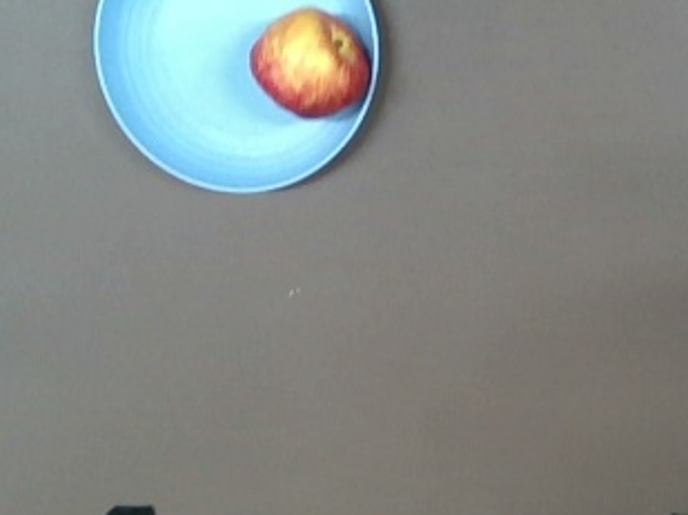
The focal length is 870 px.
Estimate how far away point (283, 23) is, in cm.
55.3
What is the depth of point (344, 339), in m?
0.660
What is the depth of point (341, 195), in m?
0.639
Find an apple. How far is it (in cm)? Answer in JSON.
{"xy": [310, 61], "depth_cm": 54.7}
